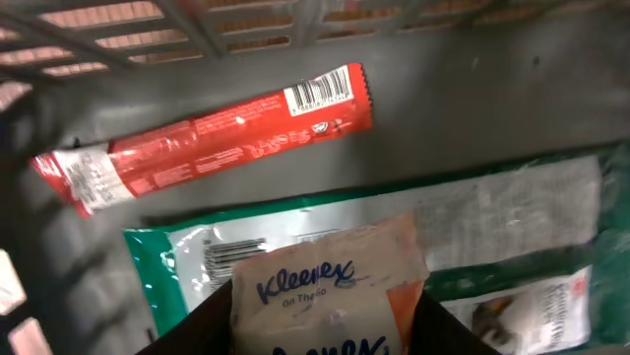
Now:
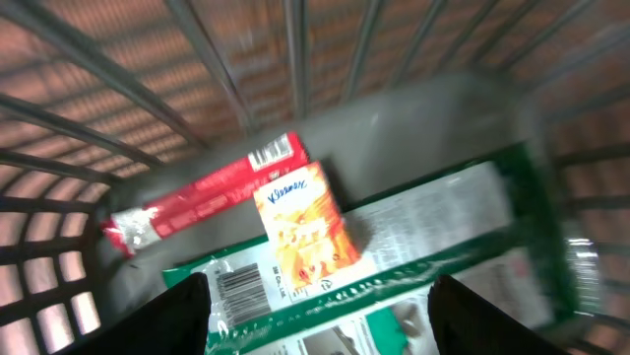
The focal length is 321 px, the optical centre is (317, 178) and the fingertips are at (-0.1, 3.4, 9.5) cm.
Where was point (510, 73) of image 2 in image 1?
out of view
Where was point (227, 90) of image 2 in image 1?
out of view
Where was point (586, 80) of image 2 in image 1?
out of view
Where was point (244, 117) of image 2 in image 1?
[301, 16]
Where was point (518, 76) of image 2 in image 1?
out of view
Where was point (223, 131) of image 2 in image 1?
[257, 35]
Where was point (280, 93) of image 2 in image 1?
out of view
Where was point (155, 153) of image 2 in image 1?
[123, 48]
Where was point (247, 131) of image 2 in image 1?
[293, 42]
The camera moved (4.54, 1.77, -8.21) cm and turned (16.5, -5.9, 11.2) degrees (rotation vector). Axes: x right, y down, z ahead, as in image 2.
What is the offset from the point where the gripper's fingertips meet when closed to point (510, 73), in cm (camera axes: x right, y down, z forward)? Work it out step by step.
Same point in image 1: out of view, so can't triangulate
Depth by eye ≈ 24.5 cm
Right of the camera ≈ 14.9 cm
Down from the camera ≈ -8.1 cm
From the fingertips = (right, down, depth) − fingertips = (14.9, -8.1, 24.5) − (-0.1, 3.4, 9.5) = (15.0, -11.5, 15.0) cm
Between the fingers? no
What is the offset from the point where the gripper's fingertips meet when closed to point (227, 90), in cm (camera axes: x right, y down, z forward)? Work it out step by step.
Same point in image 1: out of view, so can't triangulate
Depth by eye ≈ 16.0 cm
Right of the camera = (x − centre x) × depth ÷ focal length = (227 − 317) × 16.0 ÷ 321 = -4.5 cm
Down from the camera = (y − centre y) × depth ÷ focal length = (90 − 178) × 16.0 ÷ 321 = -4.4 cm
From the fingertips = (right, down, depth) − fingertips = (-4.5, -4.4, 16.0) − (-0.1, 3.4, 9.5) = (-4.4, -7.8, 6.5) cm
Between the fingers? no
